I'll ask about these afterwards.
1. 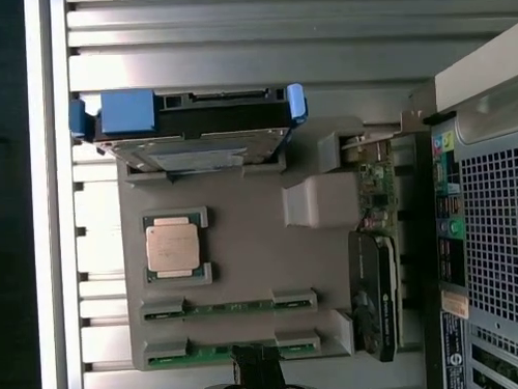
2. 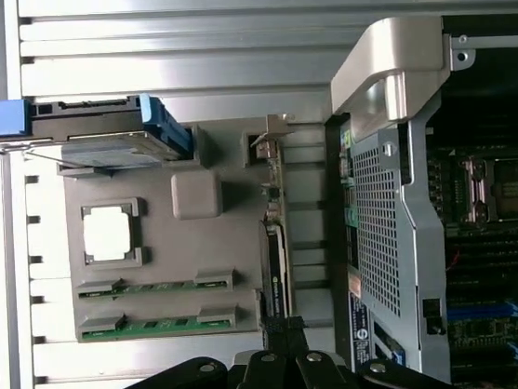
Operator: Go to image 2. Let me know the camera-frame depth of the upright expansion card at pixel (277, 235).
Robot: 11.3 inches.
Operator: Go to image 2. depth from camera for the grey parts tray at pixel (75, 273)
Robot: 14.1 inches.
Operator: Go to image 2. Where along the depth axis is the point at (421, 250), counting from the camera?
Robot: 7.9 inches.
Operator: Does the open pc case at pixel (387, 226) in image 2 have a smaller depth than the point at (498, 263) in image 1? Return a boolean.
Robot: True
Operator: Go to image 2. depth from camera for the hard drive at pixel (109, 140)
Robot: 8.8 inches.
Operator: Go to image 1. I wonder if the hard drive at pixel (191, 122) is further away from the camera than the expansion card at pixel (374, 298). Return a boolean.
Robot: False
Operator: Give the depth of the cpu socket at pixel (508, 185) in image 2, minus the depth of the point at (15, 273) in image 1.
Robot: -31.2 inches.
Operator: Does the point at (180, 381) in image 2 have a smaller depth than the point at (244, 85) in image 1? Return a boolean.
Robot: True
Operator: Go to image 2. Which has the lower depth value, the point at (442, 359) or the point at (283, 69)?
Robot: The point at (442, 359).
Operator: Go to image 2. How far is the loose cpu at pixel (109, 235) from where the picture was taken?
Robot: 13.6 inches.
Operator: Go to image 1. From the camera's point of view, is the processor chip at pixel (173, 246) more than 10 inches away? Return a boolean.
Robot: True
